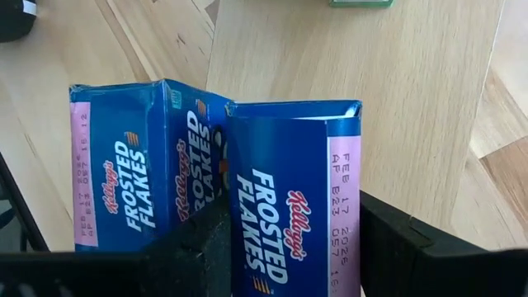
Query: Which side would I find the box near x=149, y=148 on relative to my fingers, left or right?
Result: left
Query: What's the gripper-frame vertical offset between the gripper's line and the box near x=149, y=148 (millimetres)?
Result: up: 25 millimeters
